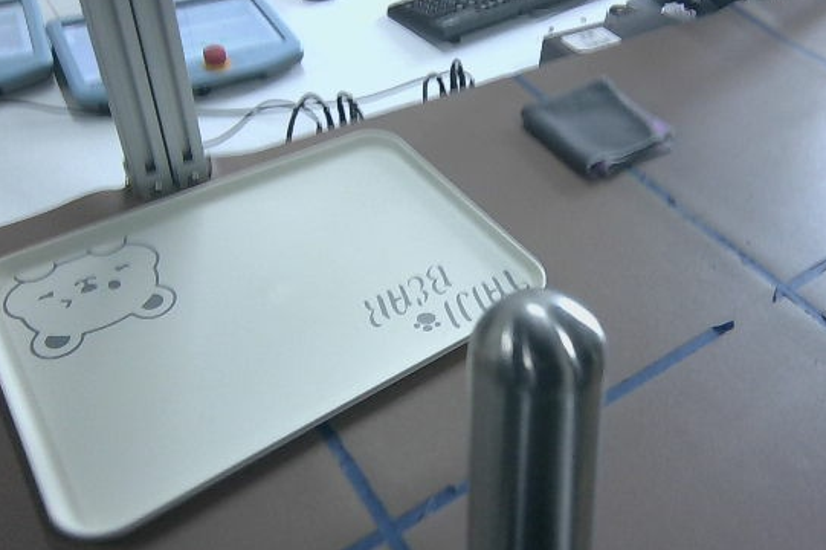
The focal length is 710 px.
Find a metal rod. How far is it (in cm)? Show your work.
Position in the image: (538, 342)
Opposite edges: (470, 457), (595, 458)
Size in the image = sqrt((595 - 470)**2 + (458 - 457)**2) = 125 px
Actual size ~ 2.3 cm
Distance from the camera = focal length * actual size / size in the image = 710 * 2.3 / 125 = 13.1 cm
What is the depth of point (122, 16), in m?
0.527
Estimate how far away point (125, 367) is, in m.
0.494
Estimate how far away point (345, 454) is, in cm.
46.3
